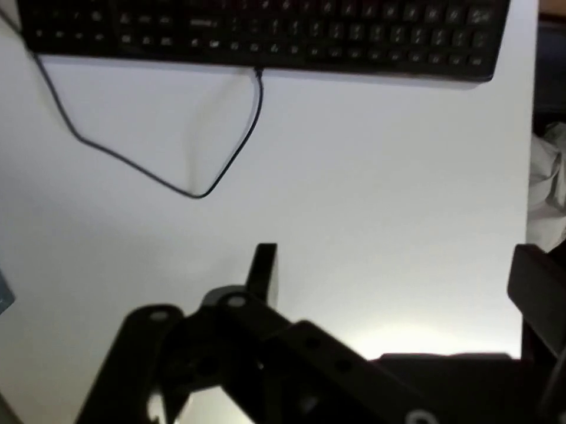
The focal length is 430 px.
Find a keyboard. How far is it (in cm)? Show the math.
Position in the image: (423, 37)
Endpoints: (25, 40), (500, 40)
Size in pixels = 500 − 25 = 475 px
Real size ≈ 45.0 cm
Distance from the camera = focal length × real size ÷ size in pixels = 430 × 45.0 ÷ 475 = 40.7 cm
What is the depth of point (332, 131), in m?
0.459
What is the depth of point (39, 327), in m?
0.622
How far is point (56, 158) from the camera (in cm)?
49.3
